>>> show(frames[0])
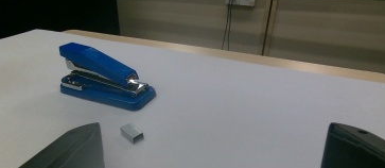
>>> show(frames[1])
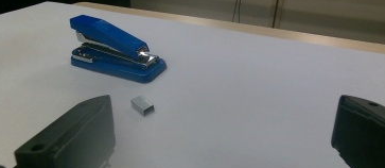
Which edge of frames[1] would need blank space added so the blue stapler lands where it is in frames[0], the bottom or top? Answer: top
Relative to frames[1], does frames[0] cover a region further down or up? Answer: up
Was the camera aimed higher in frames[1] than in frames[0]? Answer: no
